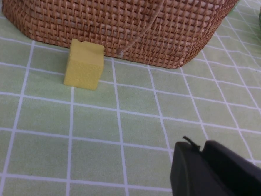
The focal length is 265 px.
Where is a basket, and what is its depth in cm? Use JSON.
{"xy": [125, 14], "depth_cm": 26.4}
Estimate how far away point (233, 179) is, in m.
0.089
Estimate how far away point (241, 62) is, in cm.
41.9
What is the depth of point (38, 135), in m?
0.216
